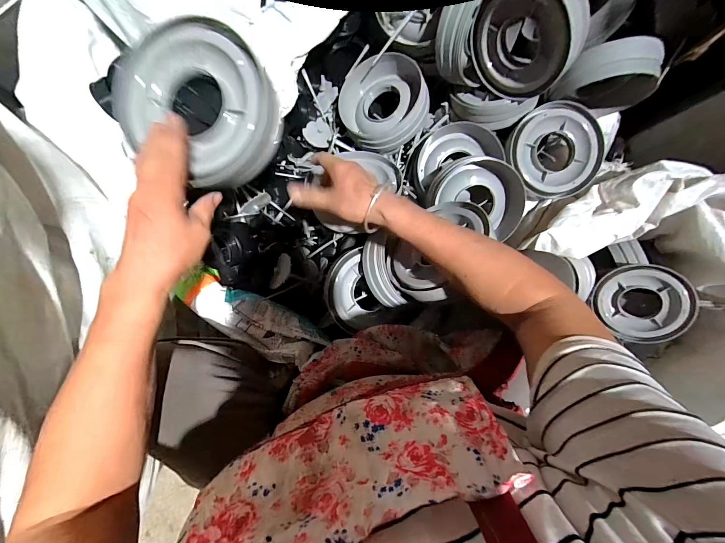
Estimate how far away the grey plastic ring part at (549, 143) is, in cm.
56.1
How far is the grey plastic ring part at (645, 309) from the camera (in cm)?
66.0
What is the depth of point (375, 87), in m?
0.55
